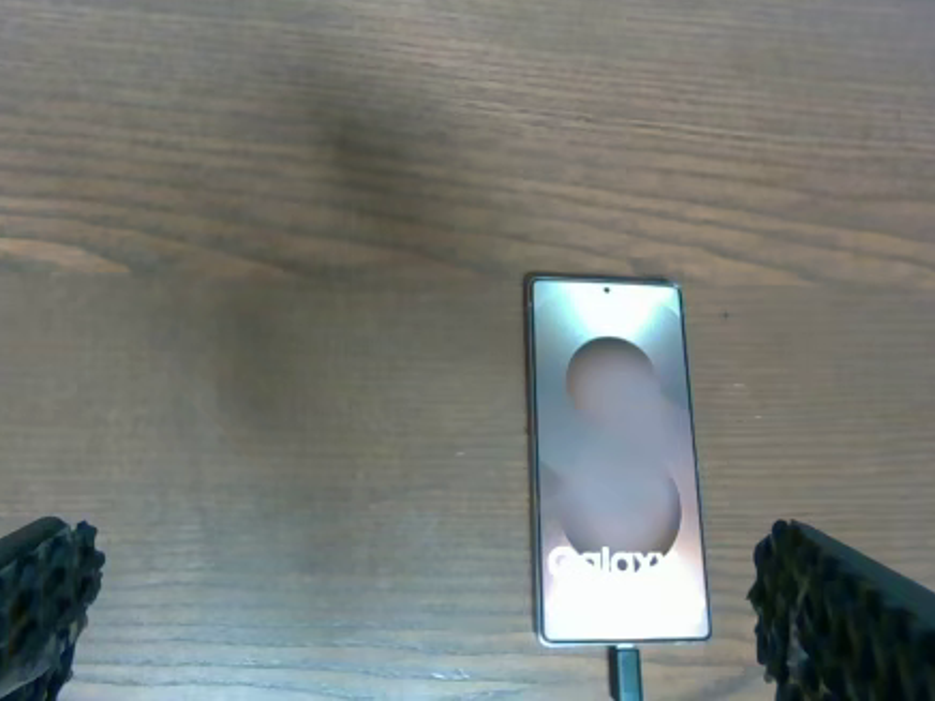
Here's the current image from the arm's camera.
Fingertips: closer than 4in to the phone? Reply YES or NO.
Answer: NO
